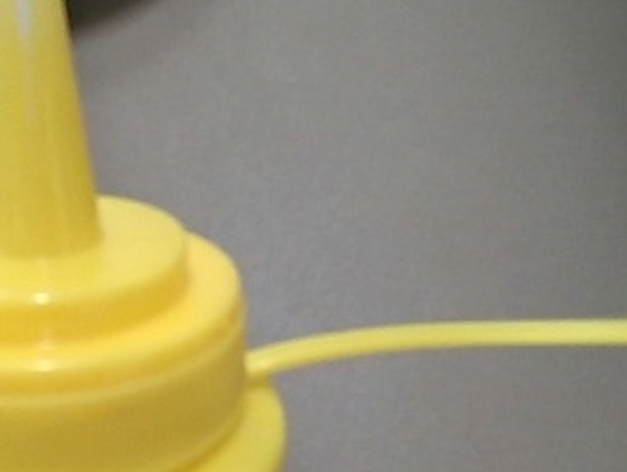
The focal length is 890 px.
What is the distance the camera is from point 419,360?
0.338 meters

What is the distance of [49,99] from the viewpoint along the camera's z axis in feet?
0.245

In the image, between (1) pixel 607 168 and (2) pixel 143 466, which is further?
(1) pixel 607 168

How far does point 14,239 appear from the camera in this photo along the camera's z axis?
7.5 centimetres

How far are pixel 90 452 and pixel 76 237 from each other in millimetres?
19

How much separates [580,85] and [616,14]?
41 mm

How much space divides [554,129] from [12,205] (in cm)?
33.8

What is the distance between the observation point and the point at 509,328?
1.123ft

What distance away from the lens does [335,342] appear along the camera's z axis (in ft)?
1.101

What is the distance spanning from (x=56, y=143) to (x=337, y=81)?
1.064 feet

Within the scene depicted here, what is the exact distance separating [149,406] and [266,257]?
0.284 meters

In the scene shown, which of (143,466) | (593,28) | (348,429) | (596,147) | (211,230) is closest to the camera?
(143,466)

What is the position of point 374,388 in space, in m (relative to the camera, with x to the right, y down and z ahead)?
(0.022, 0.056, 0.332)

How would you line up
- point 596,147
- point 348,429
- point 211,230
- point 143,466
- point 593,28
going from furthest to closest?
point 593,28 > point 596,147 > point 211,230 > point 348,429 > point 143,466

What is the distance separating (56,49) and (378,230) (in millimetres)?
291

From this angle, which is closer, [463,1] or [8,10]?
[8,10]

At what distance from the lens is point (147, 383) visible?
0.230ft

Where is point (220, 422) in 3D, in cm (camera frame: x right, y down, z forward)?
(-0.8, 1.7, 7.8)

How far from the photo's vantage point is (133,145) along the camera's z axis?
374 mm

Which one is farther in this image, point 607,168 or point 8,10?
point 607,168

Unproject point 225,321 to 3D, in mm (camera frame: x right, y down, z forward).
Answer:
(-8, 8, 78)

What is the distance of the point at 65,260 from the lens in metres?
0.075

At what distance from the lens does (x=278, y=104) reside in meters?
0.387
